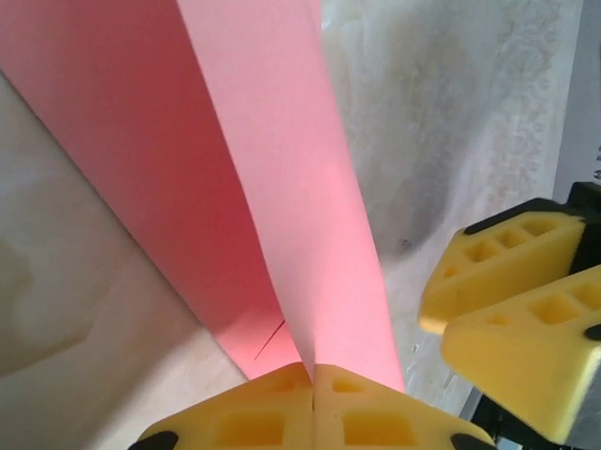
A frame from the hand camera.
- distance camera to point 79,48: 64 mm
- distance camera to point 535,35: 311 mm
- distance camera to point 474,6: 201 mm
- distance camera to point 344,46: 125 mm
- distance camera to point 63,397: 78 mm
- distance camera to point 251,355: 113 mm
